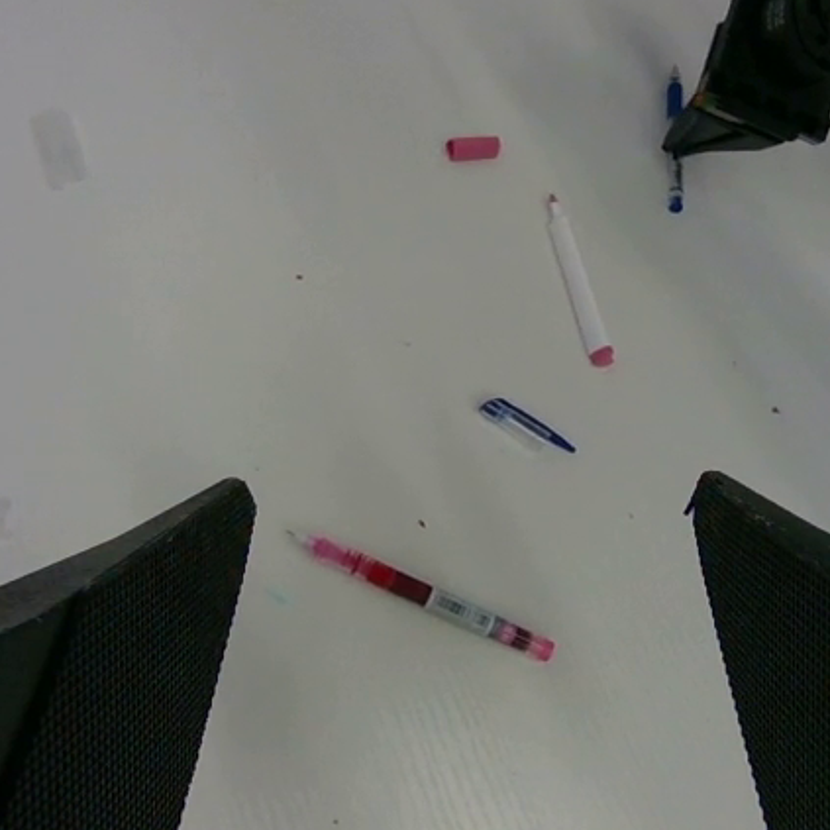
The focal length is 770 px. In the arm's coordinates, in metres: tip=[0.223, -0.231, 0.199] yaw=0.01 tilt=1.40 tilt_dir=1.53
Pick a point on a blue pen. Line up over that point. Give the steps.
Blue pen: at (505, 413)
Spot straight below the gripper: (330, 664)
Gap right in the picture ≈ 0.074 m
Gap up in the picture ≈ 0.122 m
Picture right, in the arm's axes = (cos(yaw), sin(yaw)) = (cos(0.01), sin(0.01)) = (1.000, 0.010)
Picture up, in the arm's axes = (-sin(yaw), cos(yaw)) = (-0.010, 1.000)
Move = gap right * picture right + gap up * picture up = 0.074 * (1.000, 0.010) + 0.122 * (-0.010, 1.000) = (0.073, 0.123) m
Goal = tip + move = (0.223, -0.231) + (0.073, 0.123) = (0.296, -0.108) m
Distance to move = sqrt(0.073^2 + 0.123^2) = 0.143 m
Lined up before the move (within 0.02 m)? 0.143 >= 0.02, so no
